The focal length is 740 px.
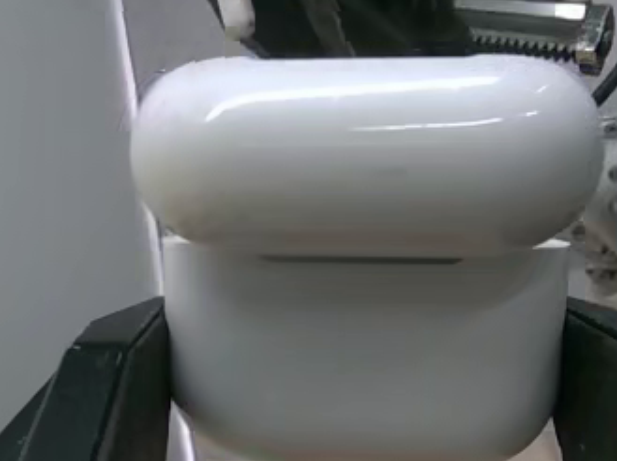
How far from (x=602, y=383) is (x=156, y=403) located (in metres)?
0.050

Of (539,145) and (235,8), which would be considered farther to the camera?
(235,8)

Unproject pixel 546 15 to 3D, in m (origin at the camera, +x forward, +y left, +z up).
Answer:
(0.185, -0.058, 0.052)

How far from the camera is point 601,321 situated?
0.266 ft

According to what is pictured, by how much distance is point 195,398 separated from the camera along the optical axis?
3.52 inches

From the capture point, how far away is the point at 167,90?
0.075 metres

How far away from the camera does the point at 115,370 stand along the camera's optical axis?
0.245 feet

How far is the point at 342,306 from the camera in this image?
3.34 inches

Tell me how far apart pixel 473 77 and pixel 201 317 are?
40mm

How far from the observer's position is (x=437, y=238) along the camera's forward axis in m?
0.075

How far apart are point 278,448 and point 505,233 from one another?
0.123ft

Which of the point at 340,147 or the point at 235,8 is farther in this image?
the point at 235,8

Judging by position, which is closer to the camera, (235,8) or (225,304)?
(225,304)

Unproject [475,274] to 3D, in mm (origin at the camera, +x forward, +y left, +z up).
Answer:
(83, -19, -5)

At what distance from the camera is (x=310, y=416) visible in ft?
0.285

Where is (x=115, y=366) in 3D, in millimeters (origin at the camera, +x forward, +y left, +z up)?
(75, 20, -14)

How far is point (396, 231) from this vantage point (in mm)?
75

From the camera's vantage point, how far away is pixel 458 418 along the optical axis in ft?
0.280

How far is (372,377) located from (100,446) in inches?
1.34

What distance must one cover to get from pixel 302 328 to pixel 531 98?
0.035 meters

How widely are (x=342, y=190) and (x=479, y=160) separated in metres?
0.013
